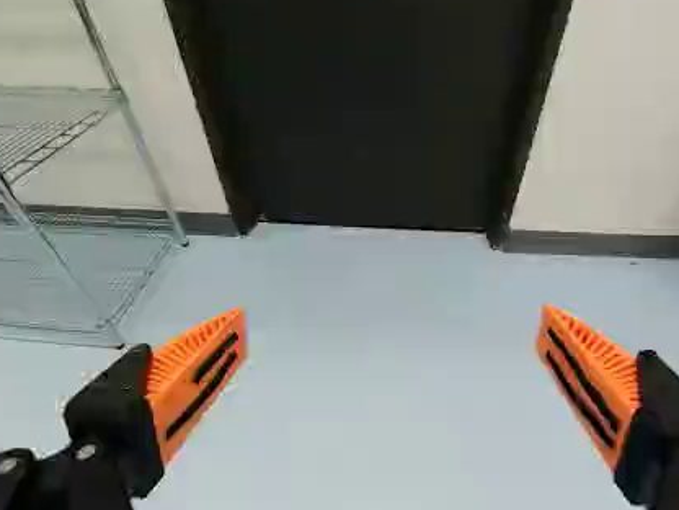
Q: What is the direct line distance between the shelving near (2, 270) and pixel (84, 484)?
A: 161.1 centimetres.
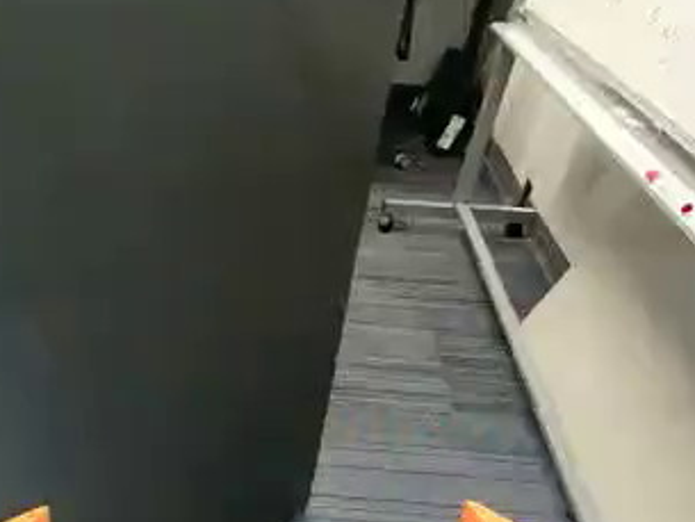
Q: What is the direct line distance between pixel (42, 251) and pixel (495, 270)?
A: 162.9 centimetres.
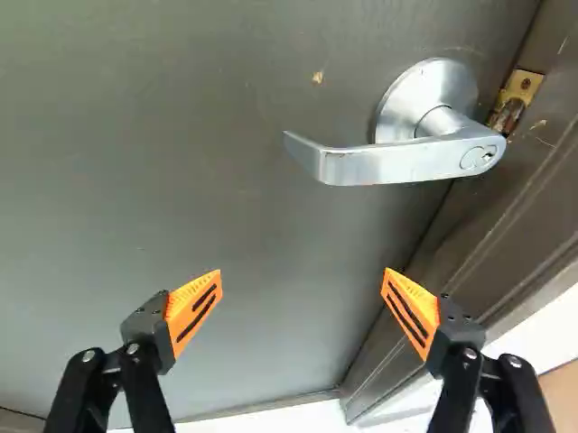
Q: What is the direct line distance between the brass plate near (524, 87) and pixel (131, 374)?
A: 29.2 centimetres.
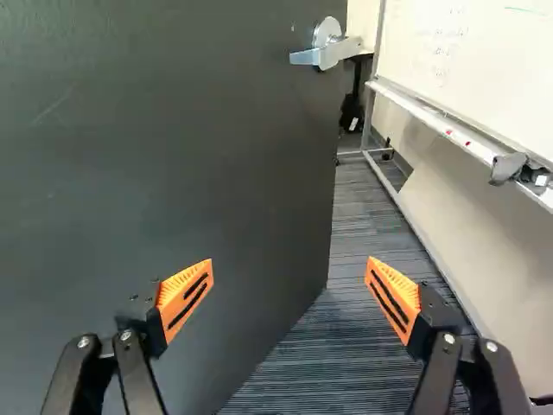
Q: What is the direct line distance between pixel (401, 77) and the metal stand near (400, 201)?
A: 73.9 centimetres.
